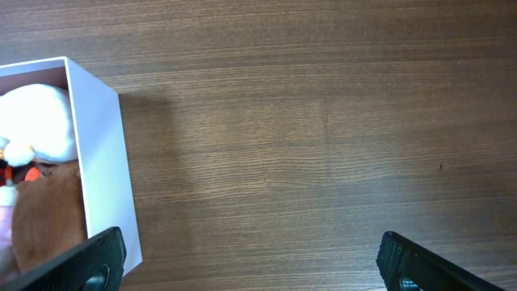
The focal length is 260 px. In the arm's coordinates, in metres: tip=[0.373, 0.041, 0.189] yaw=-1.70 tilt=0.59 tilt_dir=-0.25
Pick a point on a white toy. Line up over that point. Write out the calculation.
White toy: at (36, 124)
Spot straight below the gripper: (242, 203)
Gap right in the picture ≈ -0.177 m
Gap up in the picture ≈ 0.069 m
Picture right, in the arm's axes = (cos(yaw), sin(yaw)) = (cos(-1.70), sin(-1.70)) = (-0.129, -0.992)
Picture up, in the arm's axes = (-sin(yaw), cos(yaw)) = (0.992, -0.129)
Move = gap right × picture right + gap up × picture up = -0.177 × (-0.129, -0.992) + 0.069 × (0.992, -0.129) = (0.091, 0.167) m
Goal = tip + move = (0.373, 0.041) + (0.091, 0.167) = (0.464, 0.208) m
Length of the move = √(0.091² + 0.167²) = 0.190 m
Lined up before moving (within 0.02 m)? 0.190 ≥ 0.02, so no
